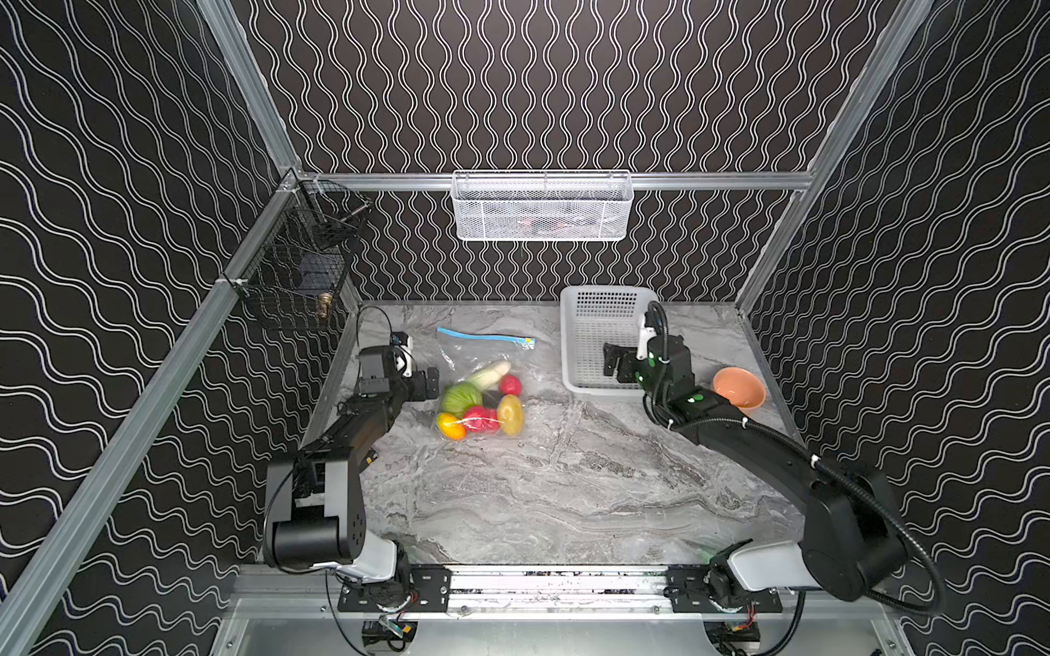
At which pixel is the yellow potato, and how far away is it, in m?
(511, 408), 0.912 m
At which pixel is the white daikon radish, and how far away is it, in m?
(485, 378), 1.016 m
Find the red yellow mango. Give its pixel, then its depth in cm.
(447, 425), 87.8 cm
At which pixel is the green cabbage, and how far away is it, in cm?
(460, 394), 92.0 cm
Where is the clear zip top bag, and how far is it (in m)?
(485, 387), 1.019 m
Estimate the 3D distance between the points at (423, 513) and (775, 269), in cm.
109.5
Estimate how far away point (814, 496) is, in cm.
43.9
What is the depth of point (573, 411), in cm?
100.1
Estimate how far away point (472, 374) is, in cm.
104.7
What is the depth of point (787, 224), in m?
1.023
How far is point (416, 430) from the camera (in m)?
0.972
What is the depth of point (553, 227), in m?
0.915
